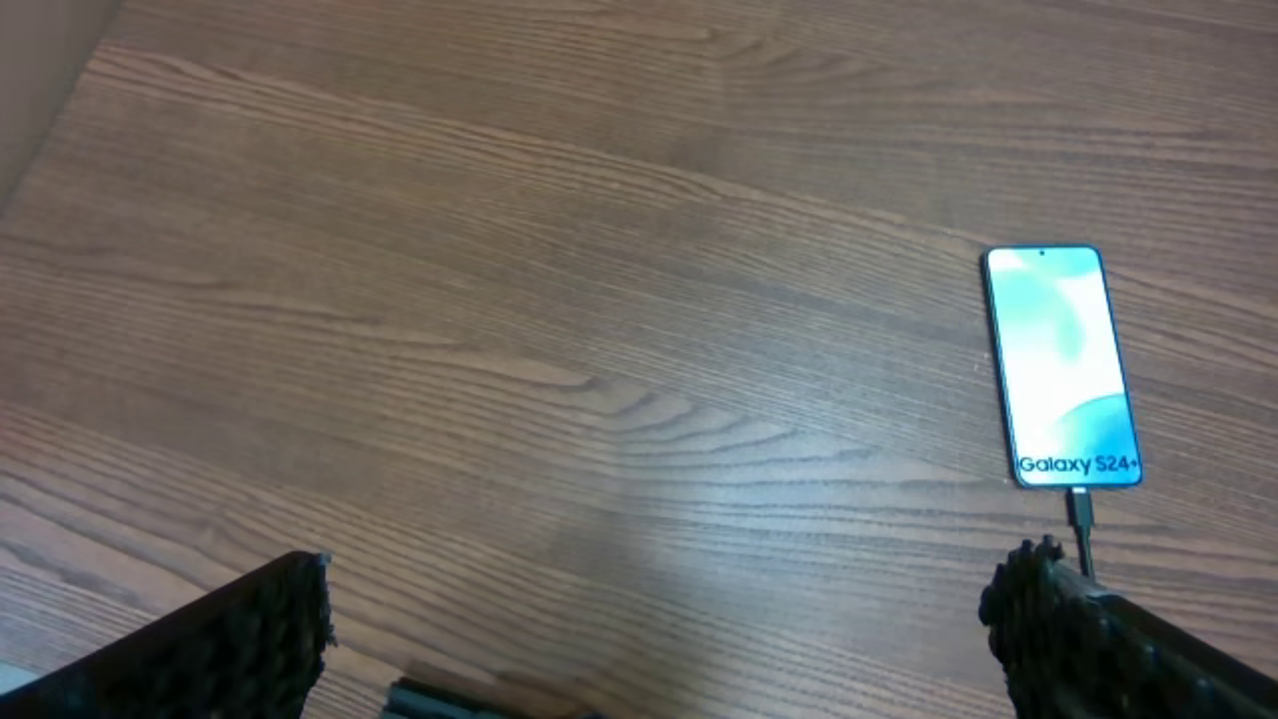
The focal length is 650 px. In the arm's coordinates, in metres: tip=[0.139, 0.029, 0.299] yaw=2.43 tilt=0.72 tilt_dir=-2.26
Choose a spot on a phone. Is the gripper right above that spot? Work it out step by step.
Phone: at (1067, 406)
Where the gripper would land: (644, 550)
Offset right in the picture ≈ 0.264 m
Offset up in the picture ≈ 0.089 m
Picture right, in the arm's axes = (cos(yaw), sin(yaw)) = (cos(2.43), sin(2.43)) = (-0.757, 0.653)
Picture up, in the arm's axes = (-sin(yaw), cos(yaw)) = (-0.653, -0.757)
Move = offset right · picture right + offset up · picture up = 0.264 · (-0.757, 0.653) + 0.089 · (-0.653, -0.757) = (-0.258, 0.105) m
Goal = tip + move = (0.139, 0.029) + (-0.258, 0.105) = (-0.119, 0.134) m
Length of the move = √((-0.258)² + 0.105²) = 0.279 m
Lined up (within 0.02 m)? 0.279 ≥ 0.02, so no
